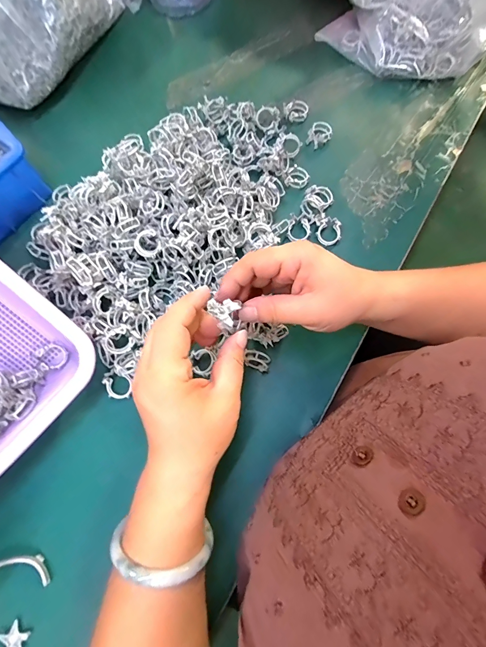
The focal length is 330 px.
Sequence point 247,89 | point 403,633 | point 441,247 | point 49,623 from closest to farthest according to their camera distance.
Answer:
point 403,633, point 49,623, point 247,89, point 441,247

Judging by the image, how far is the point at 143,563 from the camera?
0.690 feet

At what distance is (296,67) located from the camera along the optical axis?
41.5cm

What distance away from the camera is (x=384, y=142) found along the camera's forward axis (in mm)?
385

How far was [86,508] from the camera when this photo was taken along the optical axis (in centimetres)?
32.4

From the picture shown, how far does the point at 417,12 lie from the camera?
0.363m

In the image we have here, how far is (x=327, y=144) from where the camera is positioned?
38.8 cm

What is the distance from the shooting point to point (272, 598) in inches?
7.60

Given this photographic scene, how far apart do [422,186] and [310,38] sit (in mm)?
260

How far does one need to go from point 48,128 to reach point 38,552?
0.472 m

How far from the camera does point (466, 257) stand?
1.244 meters

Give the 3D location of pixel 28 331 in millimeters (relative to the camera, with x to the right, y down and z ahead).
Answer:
(-214, 7, 333)

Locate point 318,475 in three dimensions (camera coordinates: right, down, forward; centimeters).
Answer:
(5.2, 10.3, 22.7)

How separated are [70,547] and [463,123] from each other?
24.31 inches

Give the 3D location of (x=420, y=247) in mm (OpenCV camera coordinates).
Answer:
(712, -307, 1288)

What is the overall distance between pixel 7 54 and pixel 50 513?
0.511 metres

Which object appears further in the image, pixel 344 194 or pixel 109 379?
pixel 344 194

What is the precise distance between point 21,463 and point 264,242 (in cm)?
31.4

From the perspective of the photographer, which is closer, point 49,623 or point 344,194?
point 49,623

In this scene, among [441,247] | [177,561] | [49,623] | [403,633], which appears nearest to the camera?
[403,633]

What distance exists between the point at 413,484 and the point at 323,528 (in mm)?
57

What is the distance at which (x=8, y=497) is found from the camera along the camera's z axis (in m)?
0.318
